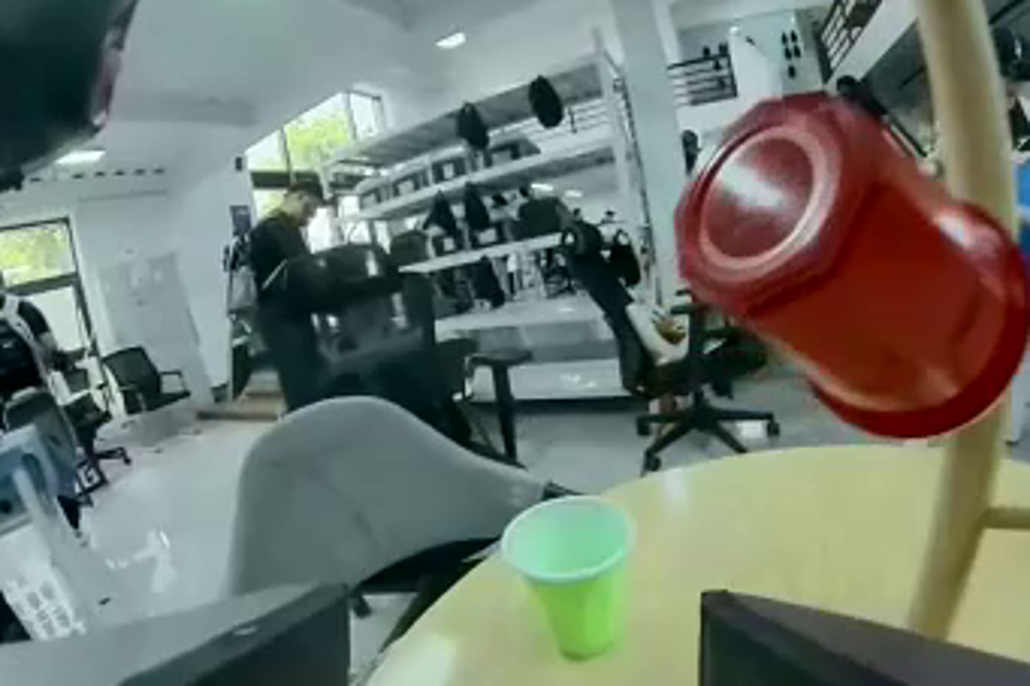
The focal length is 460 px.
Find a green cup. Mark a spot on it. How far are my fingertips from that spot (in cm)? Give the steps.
Where the fingertips would meet: at (493, 585), depth ≈ 10.7 cm
Green cup: at (566, 545), depth ≈ 26.7 cm
Forward = object depth - fingertip depth = 26.7 - 10.7 = 16.0 cm
Right of the fingertips ≈ 3.4 cm
Down from the fingertips ≈ 5.4 cm
Total distance = sqrt(forward^2 + right^2 + down^2) = sqrt(16.0^2 + 3.4^2 + 5.4^2) = 17.2 cm
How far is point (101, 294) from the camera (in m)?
3.732
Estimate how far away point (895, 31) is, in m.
3.186
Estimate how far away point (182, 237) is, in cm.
473.2
